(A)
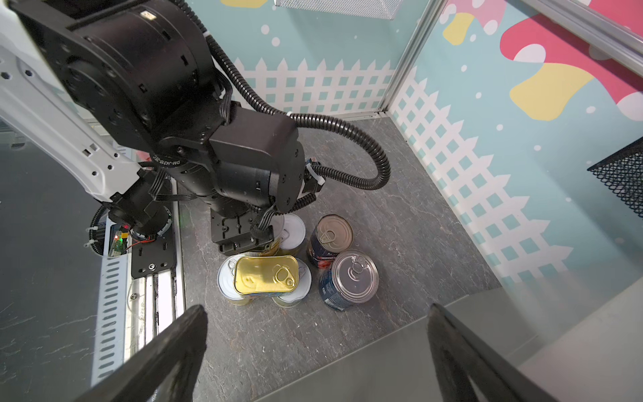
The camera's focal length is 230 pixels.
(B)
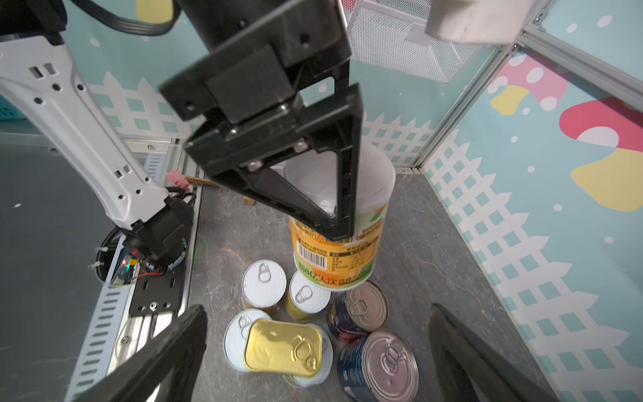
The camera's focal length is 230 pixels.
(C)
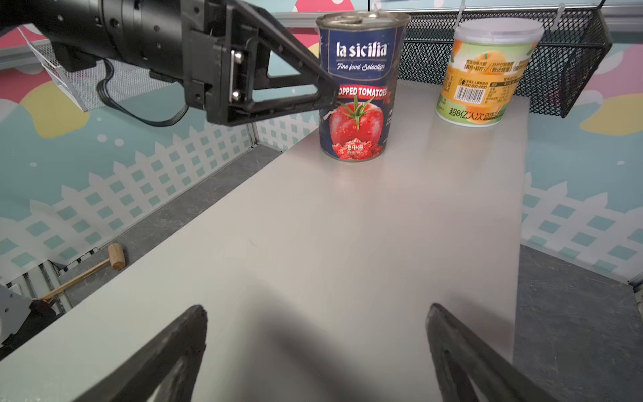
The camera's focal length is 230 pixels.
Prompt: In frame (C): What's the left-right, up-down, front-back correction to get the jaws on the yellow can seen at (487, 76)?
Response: 17.7cm right, 8.3cm up, 18.9cm forward

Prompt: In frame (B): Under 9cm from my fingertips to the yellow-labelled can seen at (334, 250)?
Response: yes

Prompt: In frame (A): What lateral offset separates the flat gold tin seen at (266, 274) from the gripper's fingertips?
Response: 7.6cm left

